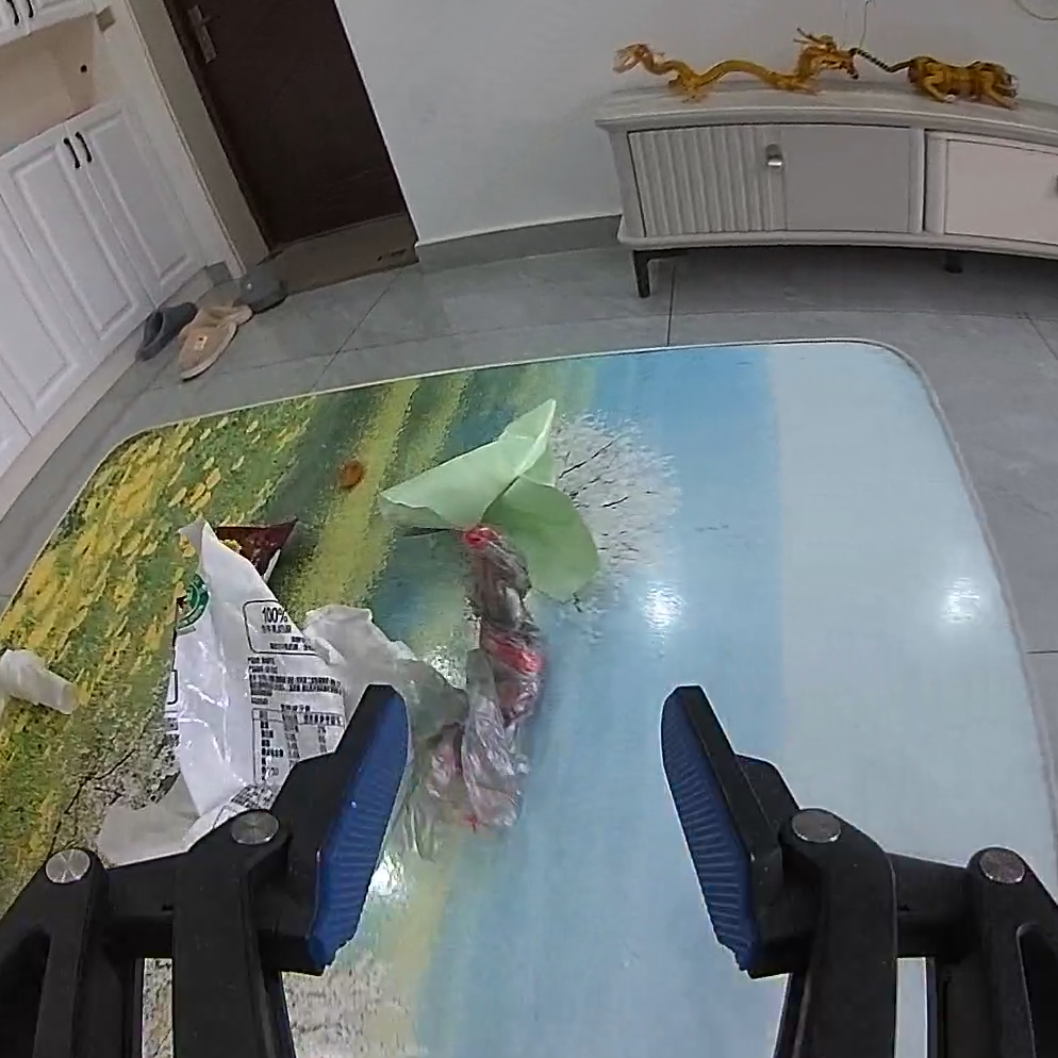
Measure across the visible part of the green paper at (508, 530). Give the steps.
Physical span ≈ 6.3 cm
Edge pixels: (466, 454), (542, 591)
Span in pixels = √((542 − 466)² + (591 − 454)²) = 157 px
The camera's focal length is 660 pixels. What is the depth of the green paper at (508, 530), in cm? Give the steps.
Depth = focal length × physical span ÷ span in pixels = 660 × 6.3 ÷ 157 = 26.5 cm
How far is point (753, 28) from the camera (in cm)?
102.8
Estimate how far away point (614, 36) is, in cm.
113.0
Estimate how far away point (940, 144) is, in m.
0.914
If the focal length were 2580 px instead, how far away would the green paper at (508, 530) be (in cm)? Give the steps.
Depth = focal length × physical span ÷ span in pixels = 2580 × 6.3 ÷ 157 = 103.5 cm
